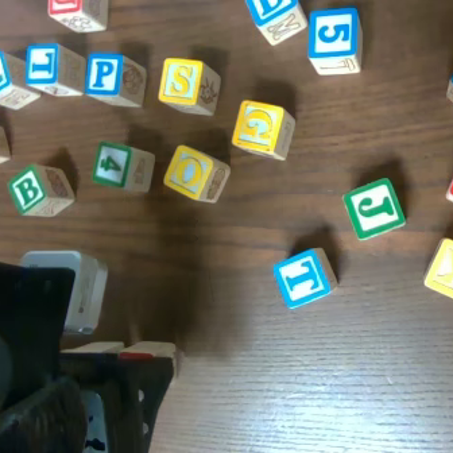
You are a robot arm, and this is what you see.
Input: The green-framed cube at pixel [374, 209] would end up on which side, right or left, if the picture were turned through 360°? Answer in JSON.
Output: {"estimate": "right"}
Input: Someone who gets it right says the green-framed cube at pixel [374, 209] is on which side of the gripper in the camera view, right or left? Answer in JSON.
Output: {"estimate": "right"}
